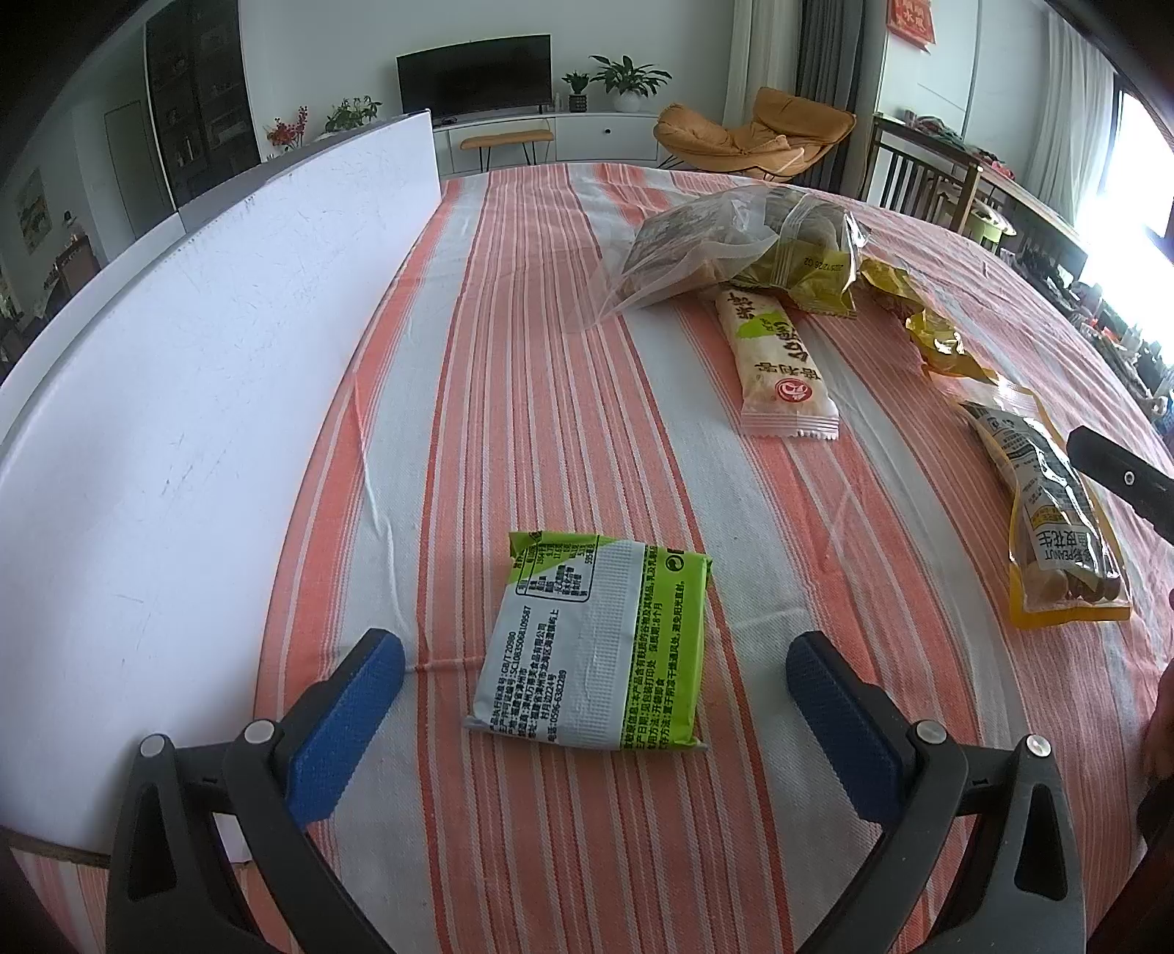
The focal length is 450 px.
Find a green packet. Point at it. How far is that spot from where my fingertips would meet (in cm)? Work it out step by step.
Where the fingertips would meet: at (592, 622), depth ≈ 13.1 cm
Green packet: at (599, 646), depth ≈ 9.6 cm
Forward = object depth - fingertip depth = 9.6 - 13.1 = -3.5 cm
Right of the fingertips ≈ 0.1 cm
Down from the fingertips ≈ -0.3 cm
Distance = √(forward² + right² + down²) = √((-3.5)² + 0.1² + (-0.3)²) = 3.5 cm
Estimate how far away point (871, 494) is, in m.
0.138
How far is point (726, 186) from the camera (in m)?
0.368
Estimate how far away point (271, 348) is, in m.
0.119
